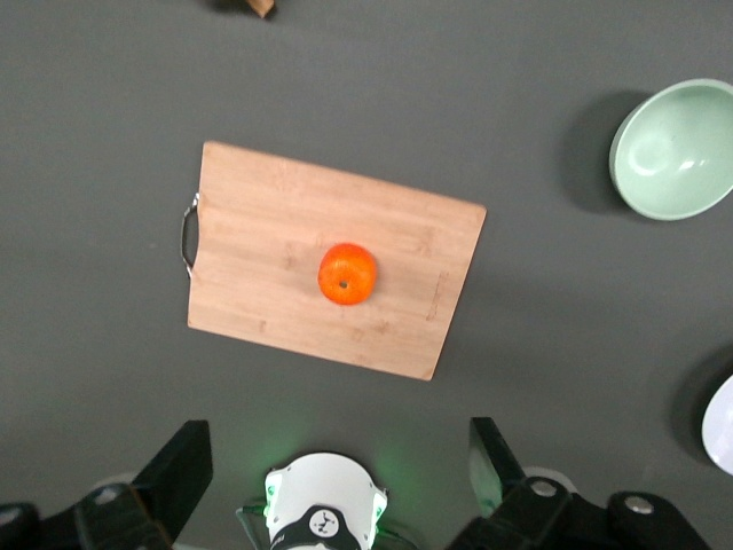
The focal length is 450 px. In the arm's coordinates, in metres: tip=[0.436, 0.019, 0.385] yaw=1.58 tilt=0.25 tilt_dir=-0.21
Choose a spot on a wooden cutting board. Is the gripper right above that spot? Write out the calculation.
Wooden cutting board: at (273, 212)
Going straight down, the gripper lands at: (377, 227)
Offset right in the picture ≈ -0.124 m
Offset up in the picture ≈ 0.020 m
Picture right, in the arm's axes = (cos(yaw), sin(yaw)) = (cos(1.58), sin(1.58)) = (-0.009, 1.000)
Picture up, in the arm's axes = (-sin(yaw), cos(yaw)) = (-1.000, -0.009)
Move = offset right · picture right + offset up · picture up = -0.124 · (-0.009, 1.000) + 0.020 · (-1.000, -0.009) = (-0.019, -0.124) m
Target = tip + move = (0.436, 0.019) + (-0.019, -0.124) = (0.417, -0.105) m
Length of the move = √((-0.019)² + (-0.124)²) = 0.125 m
Lined up (within 0.02 m)? 0.125 ≥ 0.02, so no
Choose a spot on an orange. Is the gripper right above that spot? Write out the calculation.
Orange: at (347, 272)
Going straight down, the gripper lands at: (377, 227)
Offset right in the picture ≈ -0.032 m
Offset up in the picture ≈ -0.037 m
Picture right, in the arm's axes = (cos(yaw), sin(yaw)) = (cos(1.58), sin(1.58)) = (-0.009, 1.000)
Picture up, in the arm's axes = (-sin(yaw), cos(yaw)) = (-1.000, -0.009)
Move = offset right · picture right + offset up · picture up = -0.032 · (-0.009, 1.000) + (-0.037) · (-1.000, -0.009) = (0.037, -0.032) m
Target = tip + move = (0.436, 0.019) + (0.037, -0.032) = (0.473, -0.013) m
Length of the move = √(0.037² + (-0.032)²) = 0.049 m
Lined up (within 0.02 m)? 0.049 ≥ 0.02, so no
